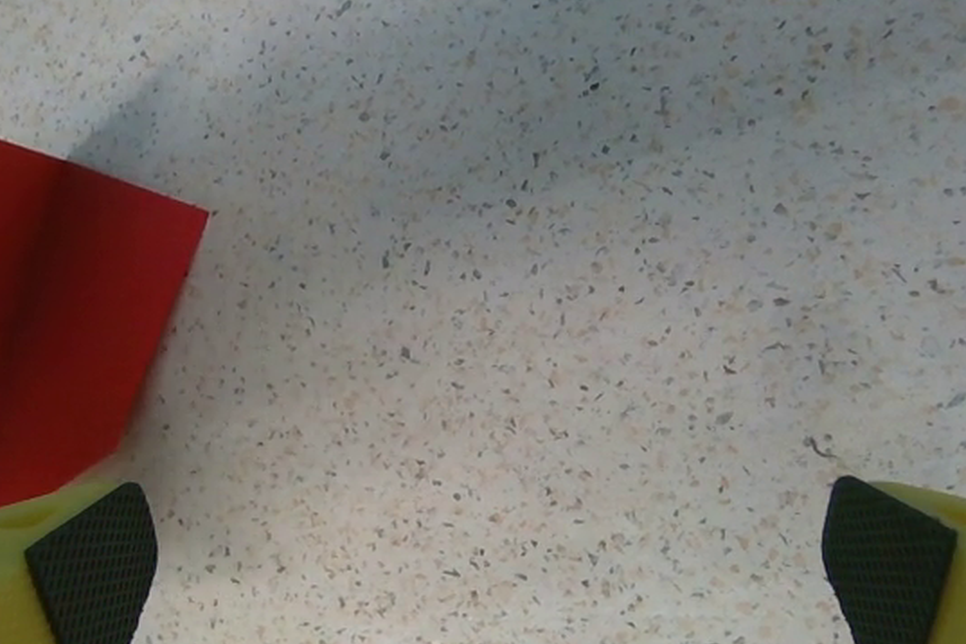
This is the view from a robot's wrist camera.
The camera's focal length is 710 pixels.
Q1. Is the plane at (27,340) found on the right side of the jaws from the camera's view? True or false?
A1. False

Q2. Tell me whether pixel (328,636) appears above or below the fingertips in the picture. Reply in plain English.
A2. In the picture, pixel (328,636) is below the fingertips.

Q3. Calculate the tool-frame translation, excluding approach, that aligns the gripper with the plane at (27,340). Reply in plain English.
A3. To line the gripper up with the plane at (27,340) in its own frame, it should move 0.184 m left and 0.083 m down.

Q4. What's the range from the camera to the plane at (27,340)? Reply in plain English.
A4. The camera is separated from the plane at (27,340) by 0.282 m.

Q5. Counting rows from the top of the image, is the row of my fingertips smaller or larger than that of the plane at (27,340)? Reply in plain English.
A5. The row number is larger for the fingertips.

